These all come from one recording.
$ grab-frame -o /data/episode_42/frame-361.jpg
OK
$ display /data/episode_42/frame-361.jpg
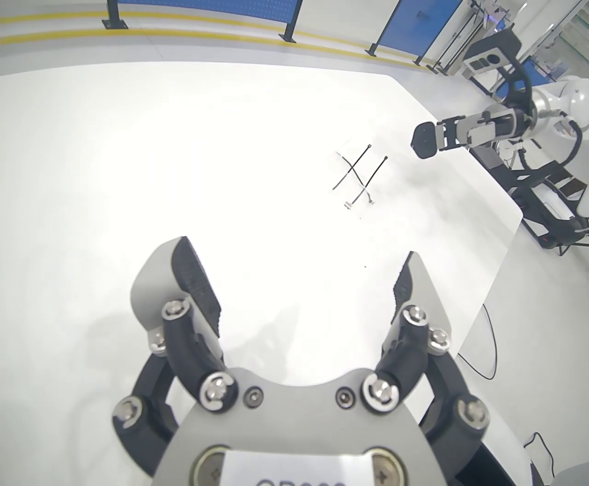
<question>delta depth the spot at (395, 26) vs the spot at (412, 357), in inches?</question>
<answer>95.9 inches</answer>
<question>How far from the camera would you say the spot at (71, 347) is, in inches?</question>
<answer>5.7 inches</answer>
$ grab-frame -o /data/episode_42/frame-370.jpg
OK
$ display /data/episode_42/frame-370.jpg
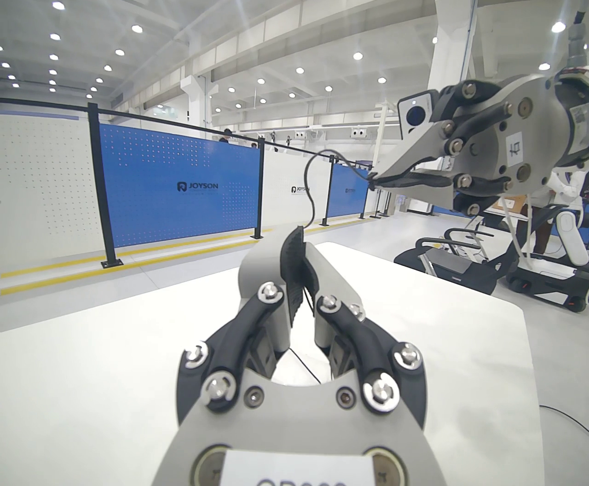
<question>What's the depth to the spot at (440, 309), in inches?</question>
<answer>18.6 inches</answer>
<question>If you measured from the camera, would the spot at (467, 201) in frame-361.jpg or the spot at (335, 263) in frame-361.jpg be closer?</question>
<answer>The spot at (335, 263) in frame-361.jpg</answer>
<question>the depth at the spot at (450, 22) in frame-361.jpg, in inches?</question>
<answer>109.0 inches</answer>
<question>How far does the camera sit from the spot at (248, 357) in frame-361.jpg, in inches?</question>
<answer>7.2 inches</answer>
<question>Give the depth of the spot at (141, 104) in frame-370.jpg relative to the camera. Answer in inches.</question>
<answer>216.8 inches</answer>
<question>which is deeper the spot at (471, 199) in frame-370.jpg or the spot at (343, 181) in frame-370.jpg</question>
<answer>The spot at (343, 181) in frame-370.jpg</answer>
